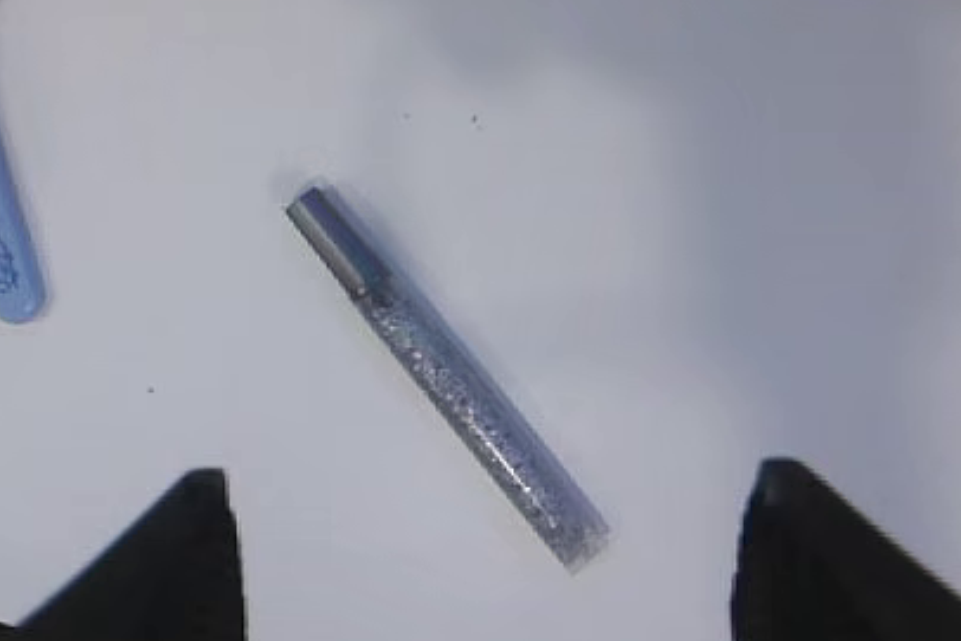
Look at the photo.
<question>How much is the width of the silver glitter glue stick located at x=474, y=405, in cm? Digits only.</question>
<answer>1.7</answer>
